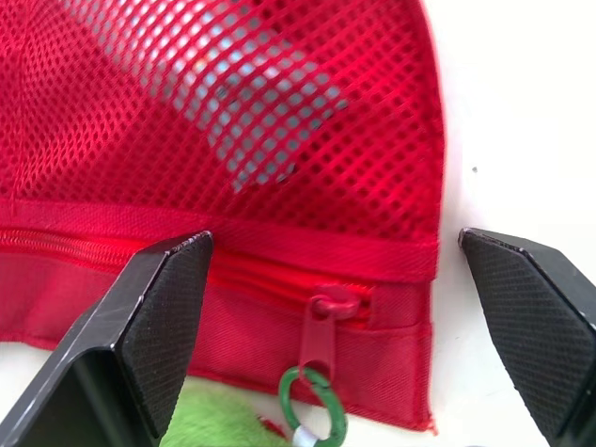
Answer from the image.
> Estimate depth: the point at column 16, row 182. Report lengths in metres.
Roughly 0.122 m.
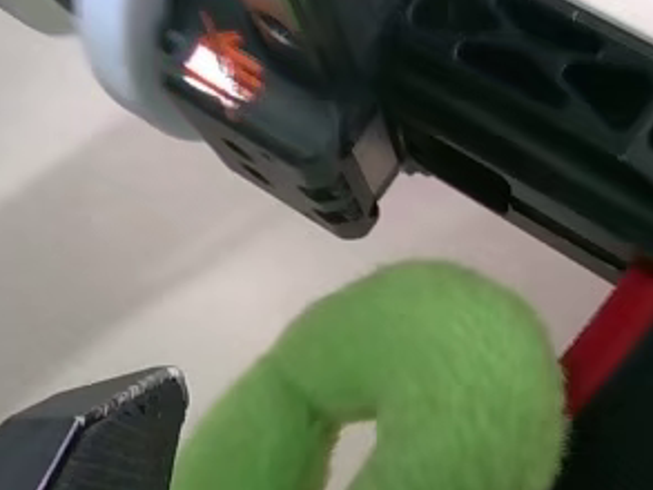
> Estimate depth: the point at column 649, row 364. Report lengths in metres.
Roughly 0.129 m.
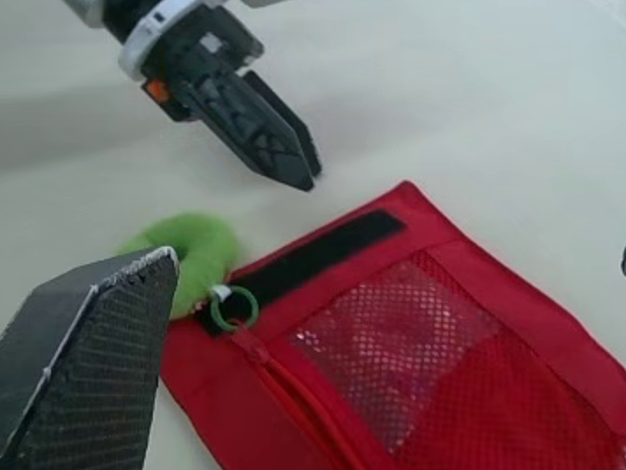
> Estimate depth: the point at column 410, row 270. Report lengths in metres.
Roughly 0.356 m.
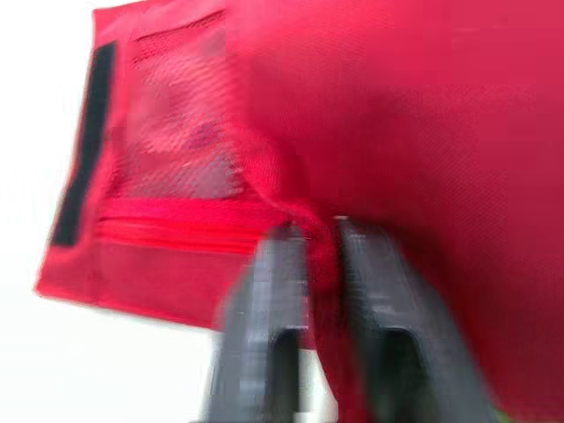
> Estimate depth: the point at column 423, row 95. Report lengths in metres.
Roughly 0.070 m.
